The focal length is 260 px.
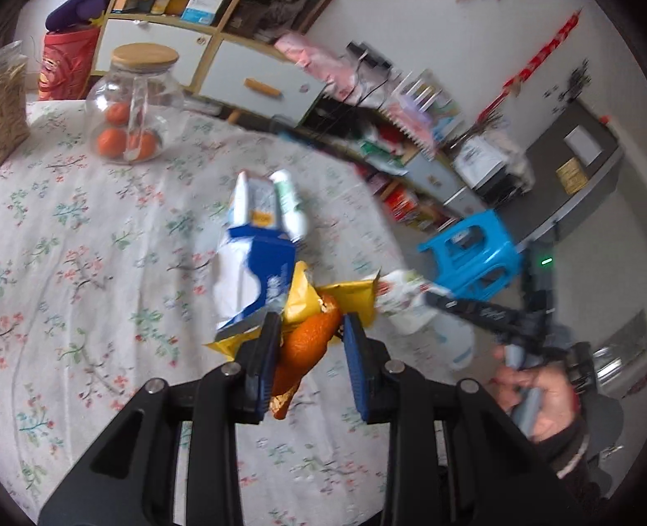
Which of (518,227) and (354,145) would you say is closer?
(354,145)

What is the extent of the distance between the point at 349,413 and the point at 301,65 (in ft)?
2.740

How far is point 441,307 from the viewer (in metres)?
0.254

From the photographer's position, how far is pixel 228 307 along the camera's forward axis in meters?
0.214

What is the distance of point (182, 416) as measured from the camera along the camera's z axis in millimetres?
61

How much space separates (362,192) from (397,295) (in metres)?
0.280

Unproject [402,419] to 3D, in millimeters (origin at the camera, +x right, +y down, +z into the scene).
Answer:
(21, 41, 55)

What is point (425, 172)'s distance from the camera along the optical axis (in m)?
1.129

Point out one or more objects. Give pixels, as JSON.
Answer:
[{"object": "table", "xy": [73, 244]}, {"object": "yellow wrapper", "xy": [341, 296]}]

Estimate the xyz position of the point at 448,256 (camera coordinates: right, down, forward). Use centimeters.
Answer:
(60.4, -2.8, 112.3)

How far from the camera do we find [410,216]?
1.295 meters

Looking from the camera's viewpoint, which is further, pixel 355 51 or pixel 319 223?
pixel 355 51

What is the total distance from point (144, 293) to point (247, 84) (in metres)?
0.703

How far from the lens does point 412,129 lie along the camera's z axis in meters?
0.931

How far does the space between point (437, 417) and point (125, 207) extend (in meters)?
0.287

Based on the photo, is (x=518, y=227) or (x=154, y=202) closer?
(x=154, y=202)

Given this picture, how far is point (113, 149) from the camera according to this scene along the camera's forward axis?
185mm

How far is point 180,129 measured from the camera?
29.0 cm
